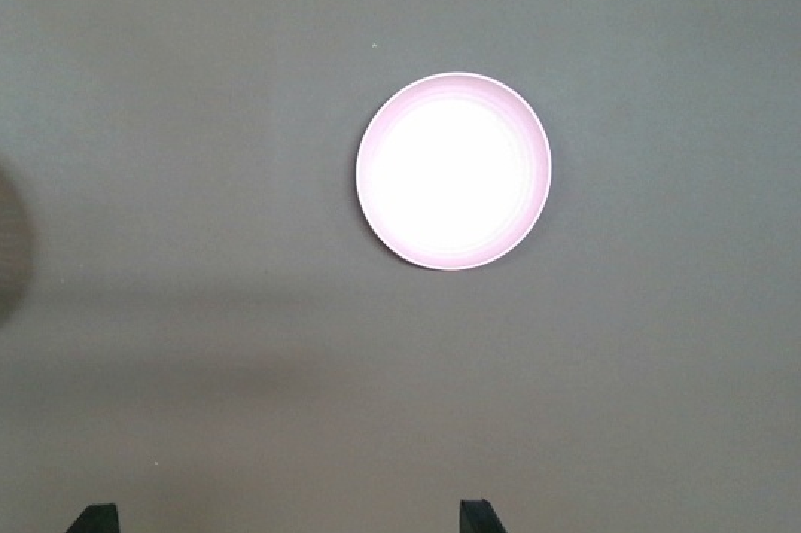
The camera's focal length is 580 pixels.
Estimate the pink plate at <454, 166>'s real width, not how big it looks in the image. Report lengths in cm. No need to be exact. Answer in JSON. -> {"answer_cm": 20}
